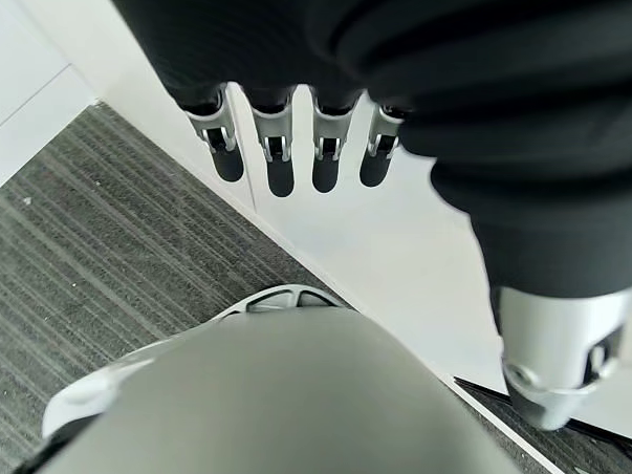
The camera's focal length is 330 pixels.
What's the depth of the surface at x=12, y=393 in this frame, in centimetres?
55.7
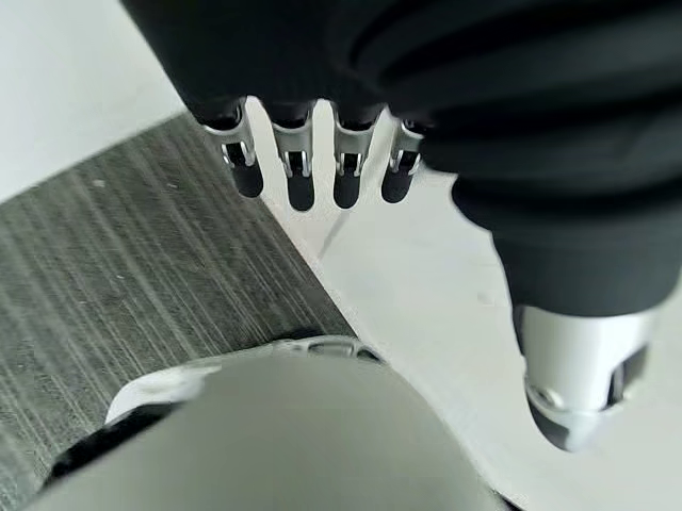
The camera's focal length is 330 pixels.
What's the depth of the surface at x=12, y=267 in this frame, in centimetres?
58.1
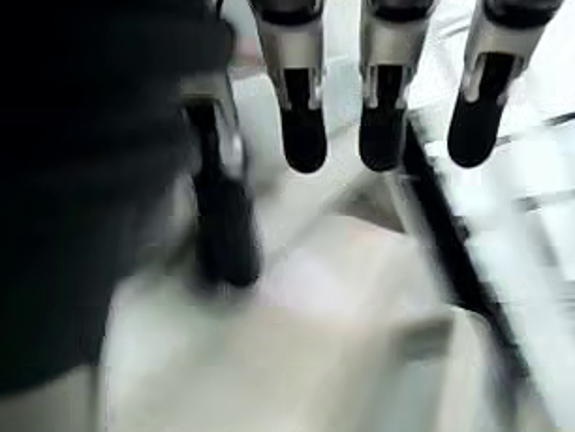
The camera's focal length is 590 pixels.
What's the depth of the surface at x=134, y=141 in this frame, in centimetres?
6.2
